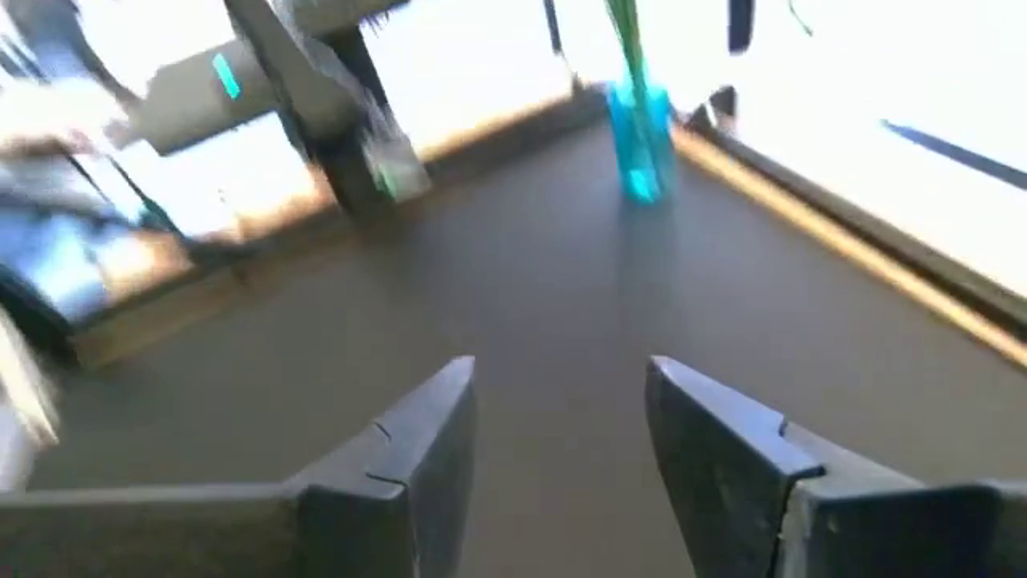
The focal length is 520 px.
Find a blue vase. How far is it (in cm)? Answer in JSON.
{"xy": [644, 146], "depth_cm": 50.6}
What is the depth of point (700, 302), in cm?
42.1
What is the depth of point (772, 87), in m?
0.63
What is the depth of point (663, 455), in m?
0.10
